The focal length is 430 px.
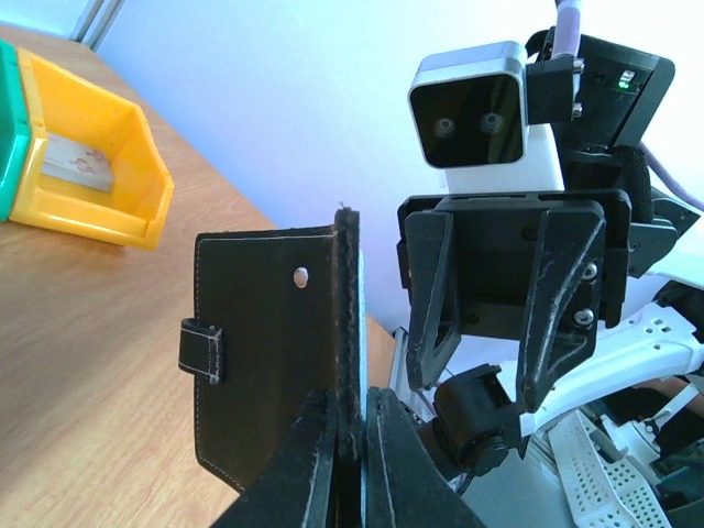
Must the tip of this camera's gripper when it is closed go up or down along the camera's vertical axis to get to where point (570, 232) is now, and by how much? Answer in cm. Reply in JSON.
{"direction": "up", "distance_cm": 4.4}

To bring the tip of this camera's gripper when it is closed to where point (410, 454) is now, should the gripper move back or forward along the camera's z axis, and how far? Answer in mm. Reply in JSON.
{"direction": "back", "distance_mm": 30}

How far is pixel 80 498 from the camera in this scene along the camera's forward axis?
25.4 cm

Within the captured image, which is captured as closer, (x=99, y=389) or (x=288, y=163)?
(x=99, y=389)

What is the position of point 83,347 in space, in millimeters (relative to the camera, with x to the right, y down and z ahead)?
(-200, 65, 322)

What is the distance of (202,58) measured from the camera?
0.685 m

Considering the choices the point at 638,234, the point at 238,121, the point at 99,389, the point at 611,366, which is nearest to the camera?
the point at 638,234

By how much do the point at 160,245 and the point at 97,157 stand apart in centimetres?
12.1

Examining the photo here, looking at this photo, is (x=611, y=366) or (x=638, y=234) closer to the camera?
(x=638, y=234)

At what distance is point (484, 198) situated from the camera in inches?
7.59

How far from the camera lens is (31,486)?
0.794ft

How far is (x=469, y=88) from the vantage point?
0.509 feet

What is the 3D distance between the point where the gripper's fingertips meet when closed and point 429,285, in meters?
0.080

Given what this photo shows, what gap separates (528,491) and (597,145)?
2.052ft

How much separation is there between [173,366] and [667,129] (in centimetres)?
69.1

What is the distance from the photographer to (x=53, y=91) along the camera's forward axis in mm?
423

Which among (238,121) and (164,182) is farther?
(238,121)

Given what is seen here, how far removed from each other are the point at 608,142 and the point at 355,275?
0.210m

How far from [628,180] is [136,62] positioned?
0.746m

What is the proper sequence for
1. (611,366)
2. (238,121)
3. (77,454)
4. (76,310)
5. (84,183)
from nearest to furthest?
(77,454), (76,310), (611,366), (84,183), (238,121)

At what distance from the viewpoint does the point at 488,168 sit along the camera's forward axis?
187 mm

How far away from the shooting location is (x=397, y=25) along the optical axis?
623 mm

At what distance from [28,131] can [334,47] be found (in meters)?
0.450

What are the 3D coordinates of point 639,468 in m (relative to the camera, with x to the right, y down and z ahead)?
(0.775, 0.551, 1.135)

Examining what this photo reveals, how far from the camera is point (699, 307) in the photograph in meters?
0.416

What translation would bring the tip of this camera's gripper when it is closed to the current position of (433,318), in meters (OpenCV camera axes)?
(0.031, -0.012, 0.066)

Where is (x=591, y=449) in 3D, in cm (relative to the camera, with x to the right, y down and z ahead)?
(44.0, 34.1, 77.2)
